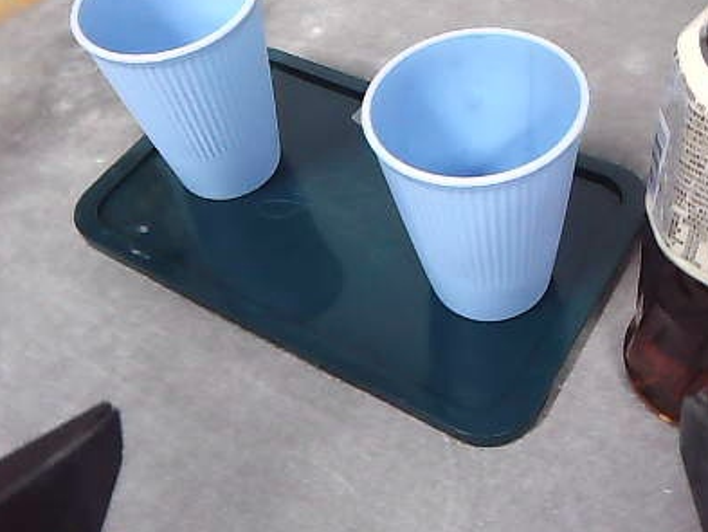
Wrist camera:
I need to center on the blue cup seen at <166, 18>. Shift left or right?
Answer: left
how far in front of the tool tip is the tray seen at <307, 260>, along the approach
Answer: approximately 25.6 cm
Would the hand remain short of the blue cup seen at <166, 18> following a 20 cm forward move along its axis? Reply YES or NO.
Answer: YES
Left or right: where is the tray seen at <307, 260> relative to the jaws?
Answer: left
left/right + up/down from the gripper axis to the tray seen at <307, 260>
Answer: 4.5 cm to the left and 8.2 cm down
